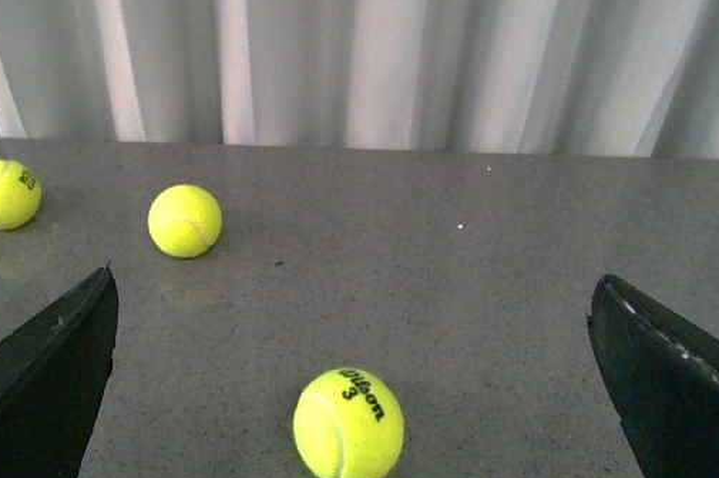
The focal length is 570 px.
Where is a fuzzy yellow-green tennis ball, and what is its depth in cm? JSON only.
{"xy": [349, 424], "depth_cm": 32.4}
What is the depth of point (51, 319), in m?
0.083
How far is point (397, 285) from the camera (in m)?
0.507
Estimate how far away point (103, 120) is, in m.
0.742
